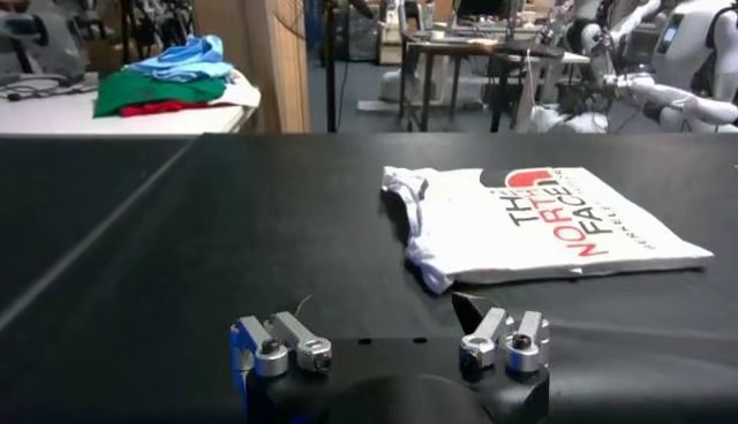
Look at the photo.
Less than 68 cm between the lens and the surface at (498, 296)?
Yes
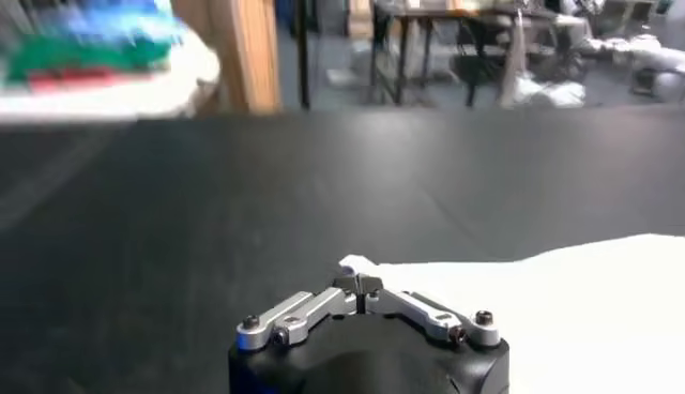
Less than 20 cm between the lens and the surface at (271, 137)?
No
